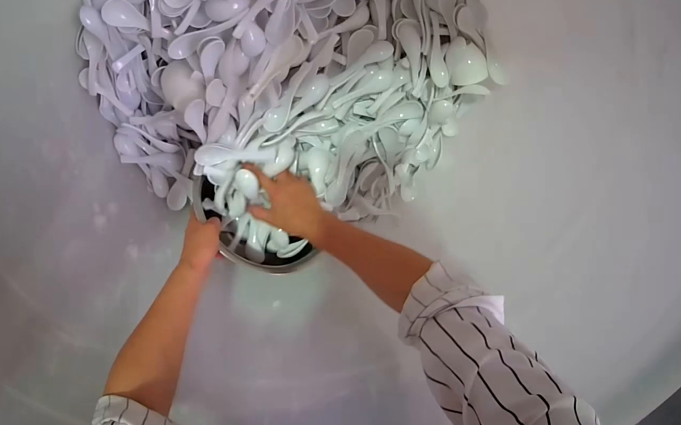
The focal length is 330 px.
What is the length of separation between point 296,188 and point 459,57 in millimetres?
338

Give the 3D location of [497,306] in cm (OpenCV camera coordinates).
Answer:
(16.0, 9.7, 29.3)

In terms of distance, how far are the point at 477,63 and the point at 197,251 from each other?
0.517m

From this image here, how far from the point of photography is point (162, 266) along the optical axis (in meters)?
0.488

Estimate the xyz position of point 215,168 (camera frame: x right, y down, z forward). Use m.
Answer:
(-0.185, -0.064, 0.455)

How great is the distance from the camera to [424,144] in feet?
1.954

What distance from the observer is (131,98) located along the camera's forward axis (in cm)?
41.0

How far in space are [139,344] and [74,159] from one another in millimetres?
279

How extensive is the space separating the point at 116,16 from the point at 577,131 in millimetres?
664

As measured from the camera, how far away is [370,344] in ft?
1.732

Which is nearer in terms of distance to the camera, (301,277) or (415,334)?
(415,334)

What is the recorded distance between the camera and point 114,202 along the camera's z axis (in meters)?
0.421

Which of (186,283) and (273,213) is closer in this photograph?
(186,283)

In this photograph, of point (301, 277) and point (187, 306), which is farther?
point (301, 277)

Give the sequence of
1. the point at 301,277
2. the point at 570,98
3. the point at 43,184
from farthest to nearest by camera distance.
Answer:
the point at 301,277
the point at 570,98
the point at 43,184

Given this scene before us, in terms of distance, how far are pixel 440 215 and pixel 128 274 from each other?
53.3 cm

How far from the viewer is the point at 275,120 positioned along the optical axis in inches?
18.80

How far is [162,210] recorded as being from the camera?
1.712 feet

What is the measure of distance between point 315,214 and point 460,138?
32.2cm

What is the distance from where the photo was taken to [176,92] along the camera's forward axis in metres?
0.377

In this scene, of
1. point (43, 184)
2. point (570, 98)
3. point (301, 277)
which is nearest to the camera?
point (43, 184)

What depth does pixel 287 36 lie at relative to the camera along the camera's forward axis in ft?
1.233

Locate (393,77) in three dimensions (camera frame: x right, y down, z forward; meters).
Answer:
(0.090, -0.212, 0.488)
